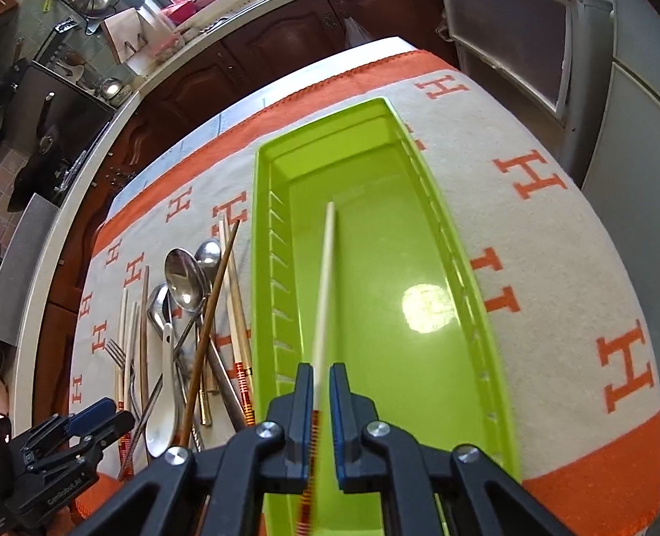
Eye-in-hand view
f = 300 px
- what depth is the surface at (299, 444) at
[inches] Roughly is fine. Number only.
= 3
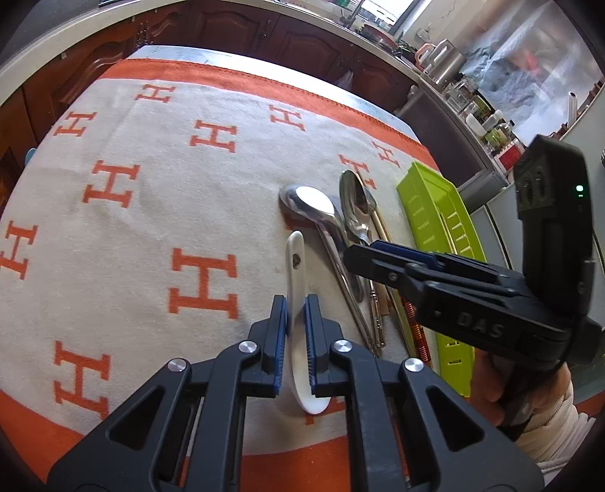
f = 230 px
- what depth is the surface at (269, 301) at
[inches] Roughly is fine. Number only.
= 6
